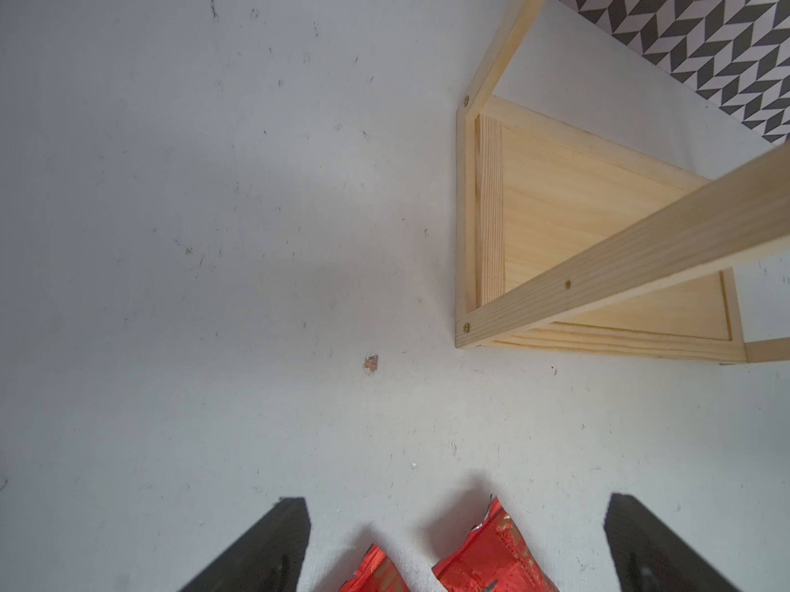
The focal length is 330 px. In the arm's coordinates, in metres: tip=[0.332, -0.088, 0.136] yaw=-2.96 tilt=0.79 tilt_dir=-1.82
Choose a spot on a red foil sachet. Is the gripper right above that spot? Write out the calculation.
Red foil sachet: pixel (493, 562)
Spot straight below the gripper: (364, 450)
Offset right in the image ≈ 0.076 m
Offset up in the image ≈ -0.060 m
Image right, in the arm's axes = (cos(yaw), sin(yaw)) = (cos(-2.96), sin(-2.96)) = (-0.984, -0.181)
Image up, in the arm's axes = (-sin(yaw), cos(yaw)) = (0.181, -0.984)
Move = offset right × image right + offset up × image up = 0.076 × (-0.984, -0.181) + (-0.060) × (0.181, -0.984) = (-0.086, 0.045) m
Goal = tip + move = (0.332, -0.088) + (-0.086, 0.045) = (0.246, -0.043) m
Length of the move = √((-0.086)² + 0.045²) = 0.097 m
Lined up (within 0.02 m)? 0.097 ≥ 0.02, so no
